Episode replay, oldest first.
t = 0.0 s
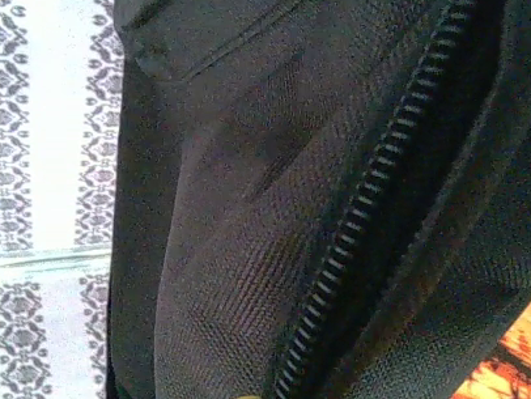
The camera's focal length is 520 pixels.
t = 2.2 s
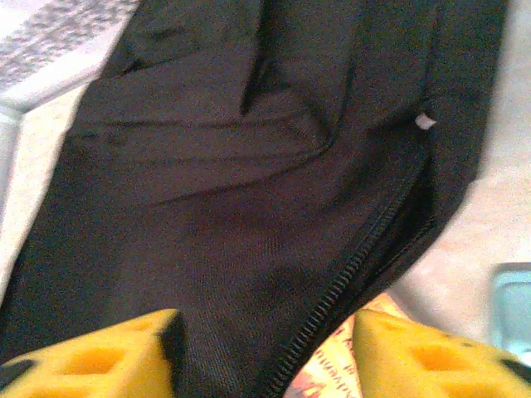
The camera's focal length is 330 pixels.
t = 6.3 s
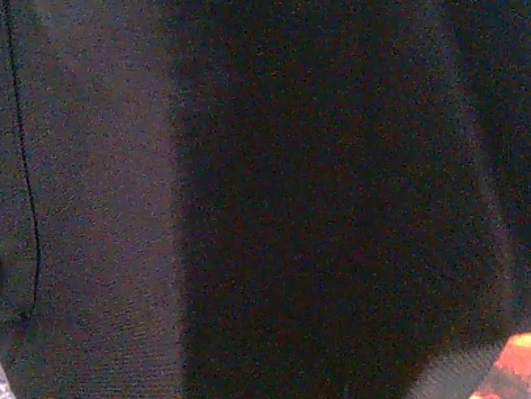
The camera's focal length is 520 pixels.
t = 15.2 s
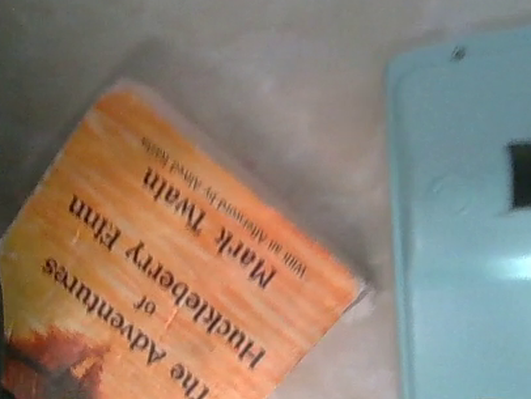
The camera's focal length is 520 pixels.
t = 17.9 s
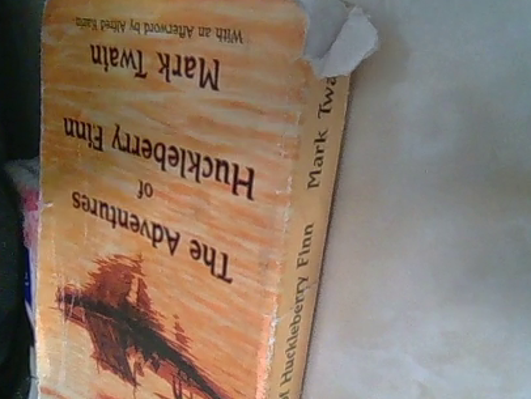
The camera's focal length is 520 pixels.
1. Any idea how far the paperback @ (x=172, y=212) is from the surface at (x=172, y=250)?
approx. 0.4 in
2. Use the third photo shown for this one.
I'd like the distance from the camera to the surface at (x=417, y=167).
approx. 3.2 in
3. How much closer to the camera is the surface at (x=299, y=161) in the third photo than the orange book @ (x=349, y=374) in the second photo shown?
5.9 in
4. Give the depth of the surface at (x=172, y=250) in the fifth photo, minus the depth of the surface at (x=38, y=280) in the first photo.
-28.6 in
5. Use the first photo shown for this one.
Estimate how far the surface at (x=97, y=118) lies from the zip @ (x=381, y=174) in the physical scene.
approx. 25.8 in
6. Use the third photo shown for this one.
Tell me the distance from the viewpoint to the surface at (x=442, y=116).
approx. 3.4 in
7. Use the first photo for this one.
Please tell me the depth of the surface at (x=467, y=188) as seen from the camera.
approx. 2.6 in
